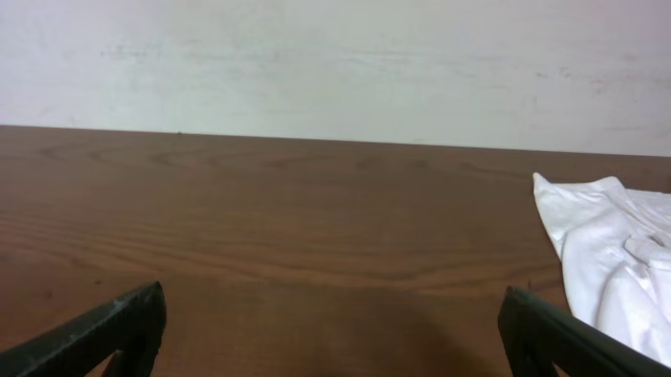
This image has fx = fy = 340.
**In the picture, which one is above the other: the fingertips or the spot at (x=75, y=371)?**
The fingertips.

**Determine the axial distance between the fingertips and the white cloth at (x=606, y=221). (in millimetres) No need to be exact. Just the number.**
274

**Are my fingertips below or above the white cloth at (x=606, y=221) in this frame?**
Below.

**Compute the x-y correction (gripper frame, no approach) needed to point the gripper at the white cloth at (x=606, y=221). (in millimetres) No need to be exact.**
right 320, down 130

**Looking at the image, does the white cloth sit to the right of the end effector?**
Yep.

